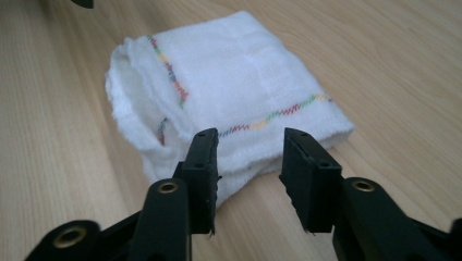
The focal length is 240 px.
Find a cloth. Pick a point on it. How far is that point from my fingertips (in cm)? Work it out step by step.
Where the fingertips would meet: at (249, 144), depth ≈ 11.2 cm
Cloth: at (209, 74), depth ≈ 16.8 cm
Forward = object depth - fingertip depth = 16.8 - 11.2 = 5.6 cm
Right of the fingertips ≈ -2.4 cm
Down from the fingertips ≈ -4.6 cm
Distance = √(forward² + right² + down²) = √(5.6² + (-2.4)² + (-4.6)²) = 7.6 cm
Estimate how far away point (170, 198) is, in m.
0.06
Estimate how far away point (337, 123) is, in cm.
15.8
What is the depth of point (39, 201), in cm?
14.2
